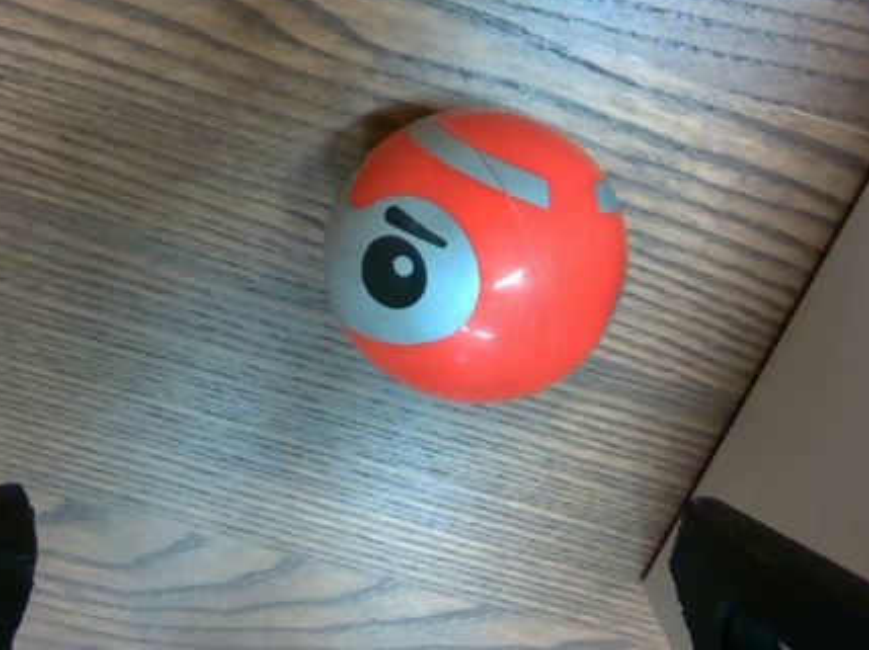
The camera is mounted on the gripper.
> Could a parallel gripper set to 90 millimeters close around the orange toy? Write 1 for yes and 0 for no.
1
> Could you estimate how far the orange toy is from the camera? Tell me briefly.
Somewhere near 107 millimeters.
